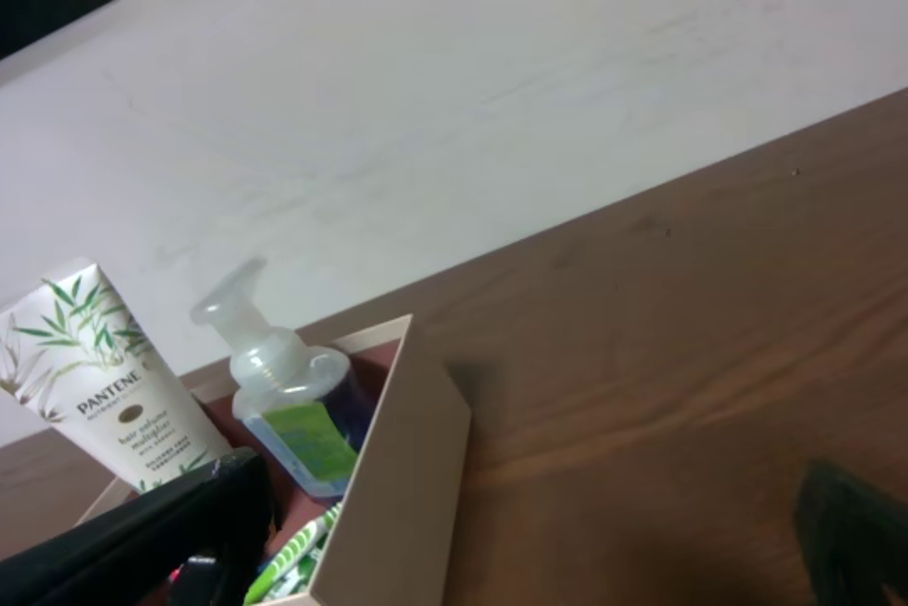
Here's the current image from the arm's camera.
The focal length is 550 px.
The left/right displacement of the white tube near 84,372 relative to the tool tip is 25 cm left.
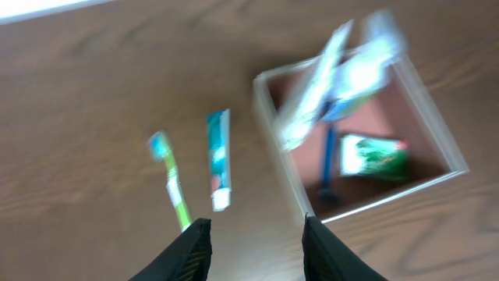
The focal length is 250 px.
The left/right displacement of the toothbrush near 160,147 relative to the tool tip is 14 cm left.
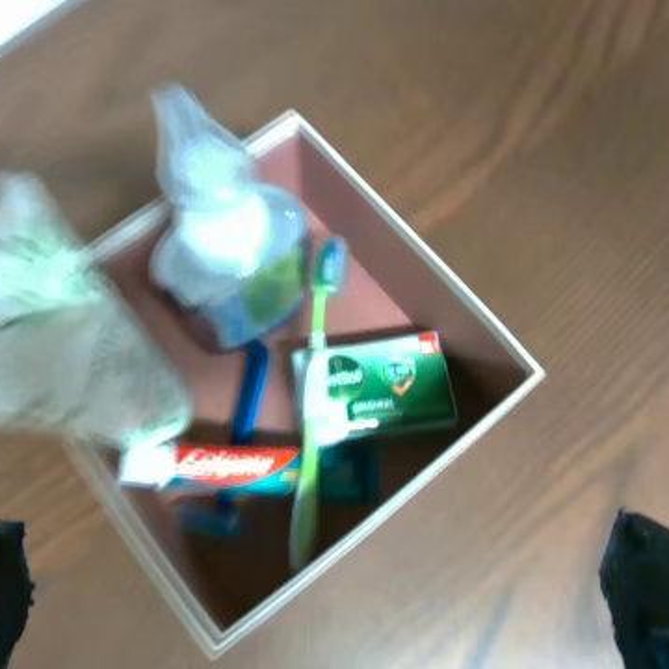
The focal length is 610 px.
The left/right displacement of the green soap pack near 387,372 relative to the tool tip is 5 cm right.
